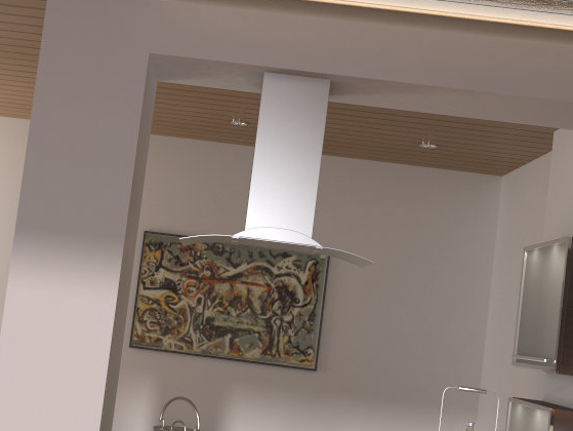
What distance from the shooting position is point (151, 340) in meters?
6.08

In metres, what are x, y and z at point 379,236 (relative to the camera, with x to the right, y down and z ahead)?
(0.63, 0.15, 6.28)

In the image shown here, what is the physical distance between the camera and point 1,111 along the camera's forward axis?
19.8 ft

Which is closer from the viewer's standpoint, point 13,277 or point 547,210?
point 13,277

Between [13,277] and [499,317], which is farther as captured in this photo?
[499,317]

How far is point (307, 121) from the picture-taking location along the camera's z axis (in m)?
3.41

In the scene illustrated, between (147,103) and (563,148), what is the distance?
2376 mm

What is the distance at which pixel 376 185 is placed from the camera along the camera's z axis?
6.32 metres

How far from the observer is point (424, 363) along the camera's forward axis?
20.4 ft

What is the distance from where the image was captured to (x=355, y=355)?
618cm

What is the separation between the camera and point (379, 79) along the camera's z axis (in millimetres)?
3366

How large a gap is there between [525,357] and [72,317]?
7.28 ft

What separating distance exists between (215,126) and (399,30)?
2539 mm

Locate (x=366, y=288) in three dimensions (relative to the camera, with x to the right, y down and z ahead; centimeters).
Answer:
(54, 50, 623)

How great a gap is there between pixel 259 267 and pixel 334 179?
0.79m

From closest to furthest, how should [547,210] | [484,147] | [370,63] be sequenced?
[370,63]
[547,210]
[484,147]

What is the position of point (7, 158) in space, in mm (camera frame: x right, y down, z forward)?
(-1926, -397, 6167)

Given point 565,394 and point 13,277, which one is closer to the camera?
point 13,277

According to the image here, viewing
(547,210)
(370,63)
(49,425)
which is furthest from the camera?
(547,210)

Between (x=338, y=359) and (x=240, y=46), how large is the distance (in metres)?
3.28

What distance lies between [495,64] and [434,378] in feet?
10.7

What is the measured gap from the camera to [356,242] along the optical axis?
6.26 meters

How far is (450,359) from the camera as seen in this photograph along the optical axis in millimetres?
6216
